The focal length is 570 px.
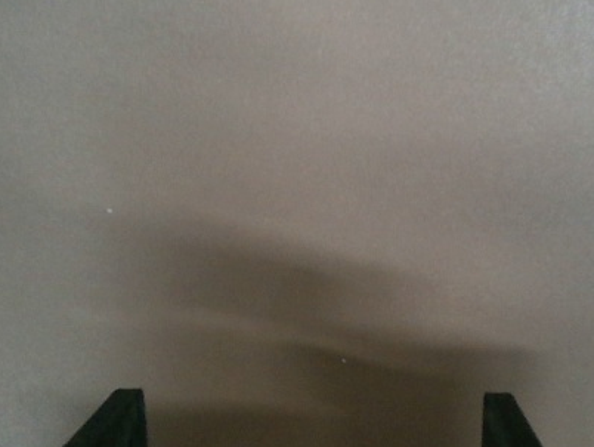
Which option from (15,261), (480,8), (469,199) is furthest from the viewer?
(15,261)

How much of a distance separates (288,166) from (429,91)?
5.0 centimetres

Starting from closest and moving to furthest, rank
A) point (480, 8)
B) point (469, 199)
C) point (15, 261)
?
1. point (480, 8)
2. point (469, 199)
3. point (15, 261)

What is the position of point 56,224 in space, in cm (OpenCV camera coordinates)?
(-8.0, 0.0, 20.1)

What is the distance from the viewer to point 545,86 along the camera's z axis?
17.0 centimetres

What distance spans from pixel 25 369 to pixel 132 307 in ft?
0.16

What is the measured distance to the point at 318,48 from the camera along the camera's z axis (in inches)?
6.79

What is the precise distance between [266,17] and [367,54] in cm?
3.2

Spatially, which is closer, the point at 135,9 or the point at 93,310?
the point at 135,9

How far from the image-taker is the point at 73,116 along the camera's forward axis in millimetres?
187

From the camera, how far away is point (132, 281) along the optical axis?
0.676 feet

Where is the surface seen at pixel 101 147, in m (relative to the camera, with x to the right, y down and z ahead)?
(-0.062, -0.025, 0.190)

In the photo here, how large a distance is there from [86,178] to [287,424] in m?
0.12

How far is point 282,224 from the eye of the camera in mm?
193

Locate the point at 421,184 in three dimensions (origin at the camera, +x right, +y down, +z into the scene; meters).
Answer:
(0.041, -0.013, 0.184)

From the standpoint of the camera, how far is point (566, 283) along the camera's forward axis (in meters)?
0.19

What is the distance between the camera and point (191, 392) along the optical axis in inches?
8.69

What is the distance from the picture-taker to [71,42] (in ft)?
0.59

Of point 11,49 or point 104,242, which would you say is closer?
point 11,49

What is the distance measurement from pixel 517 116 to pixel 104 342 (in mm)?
164

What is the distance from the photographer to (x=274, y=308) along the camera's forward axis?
0.20 m

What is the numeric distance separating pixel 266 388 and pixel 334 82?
11.5 centimetres
